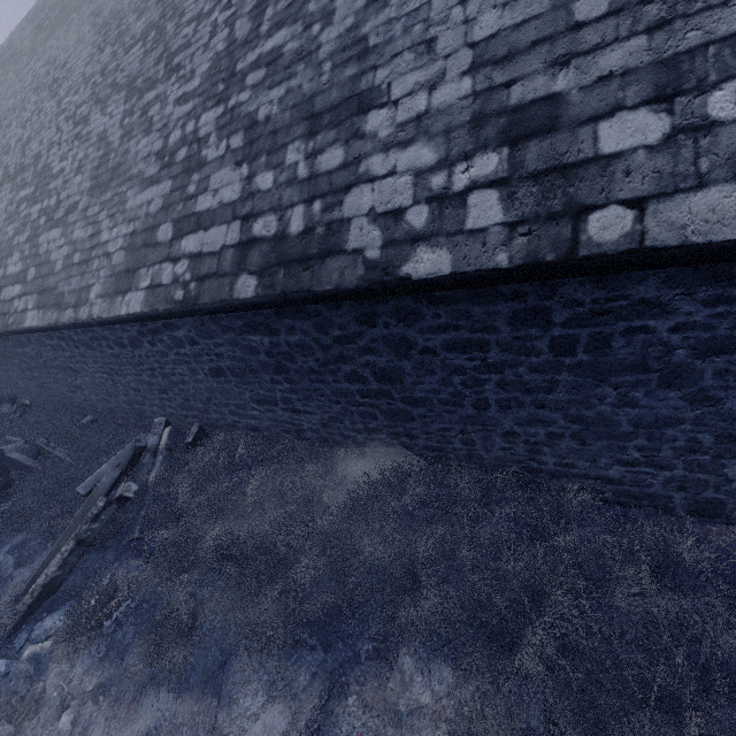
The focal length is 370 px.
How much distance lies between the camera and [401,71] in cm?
324

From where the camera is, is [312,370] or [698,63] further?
[312,370]

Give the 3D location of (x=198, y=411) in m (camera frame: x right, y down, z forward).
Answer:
(-3.02, 0.77, 6.55)

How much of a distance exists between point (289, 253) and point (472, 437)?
8.97 ft

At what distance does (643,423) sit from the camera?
10.1ft

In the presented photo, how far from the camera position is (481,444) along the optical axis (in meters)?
4.06

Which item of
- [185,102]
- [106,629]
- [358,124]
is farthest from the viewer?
[185,102]

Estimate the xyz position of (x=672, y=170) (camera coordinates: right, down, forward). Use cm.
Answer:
(176, -114, 213)

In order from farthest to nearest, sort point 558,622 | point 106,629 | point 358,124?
point 106,629
point 358,124
point 558,622

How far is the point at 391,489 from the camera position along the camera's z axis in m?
4.62

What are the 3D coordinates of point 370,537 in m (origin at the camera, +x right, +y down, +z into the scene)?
(0.03, 1.85, 4.01)

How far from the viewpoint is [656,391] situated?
9.38 feet

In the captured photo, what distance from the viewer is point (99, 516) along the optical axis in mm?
5477

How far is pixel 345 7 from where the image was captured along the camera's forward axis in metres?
3.75

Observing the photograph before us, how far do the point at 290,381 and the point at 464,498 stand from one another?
99.5 inches

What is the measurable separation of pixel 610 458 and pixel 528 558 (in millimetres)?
1207

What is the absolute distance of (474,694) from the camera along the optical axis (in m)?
2.78

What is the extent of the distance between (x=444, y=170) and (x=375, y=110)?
1.04 meters

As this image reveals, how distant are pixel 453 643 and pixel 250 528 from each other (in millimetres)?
2840

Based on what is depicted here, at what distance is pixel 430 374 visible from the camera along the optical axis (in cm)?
371

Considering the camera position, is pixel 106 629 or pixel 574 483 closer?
pixel 574 483

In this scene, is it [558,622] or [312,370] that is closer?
[558,622]

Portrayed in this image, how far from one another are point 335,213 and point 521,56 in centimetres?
181
